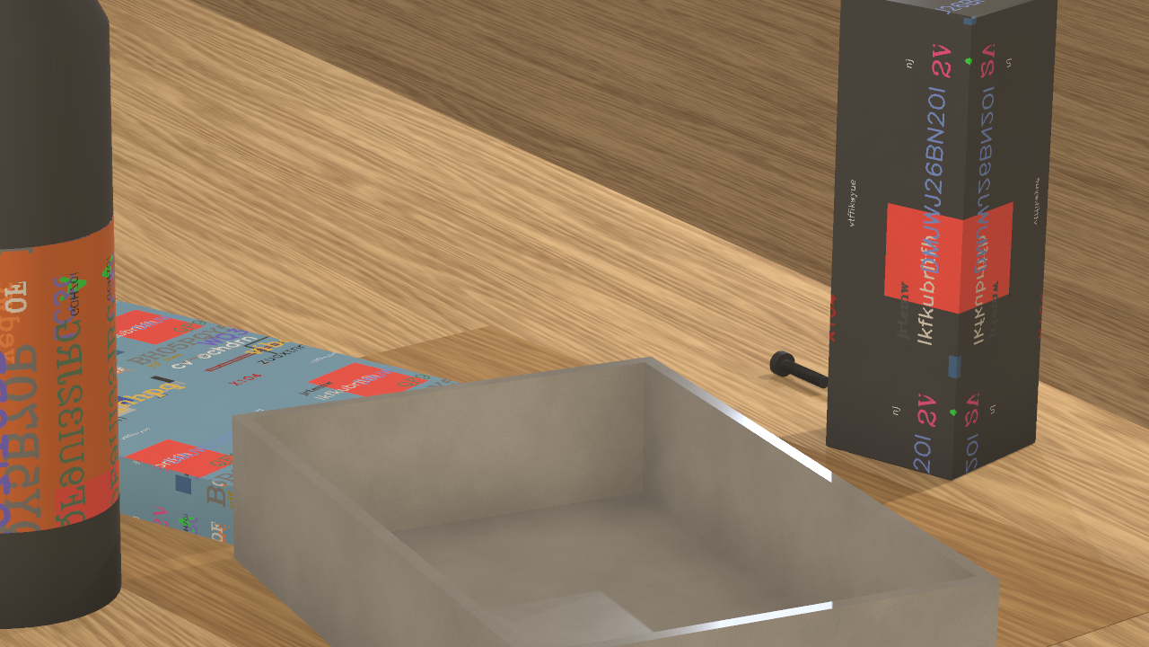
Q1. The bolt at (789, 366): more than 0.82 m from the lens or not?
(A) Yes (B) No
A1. A

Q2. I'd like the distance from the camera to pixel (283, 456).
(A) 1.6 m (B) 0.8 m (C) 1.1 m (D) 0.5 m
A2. A

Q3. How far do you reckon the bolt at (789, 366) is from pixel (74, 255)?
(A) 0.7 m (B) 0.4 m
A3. B

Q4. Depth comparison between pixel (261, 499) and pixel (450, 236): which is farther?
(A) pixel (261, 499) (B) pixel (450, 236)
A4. B

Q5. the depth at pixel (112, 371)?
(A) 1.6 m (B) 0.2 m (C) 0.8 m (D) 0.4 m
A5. A

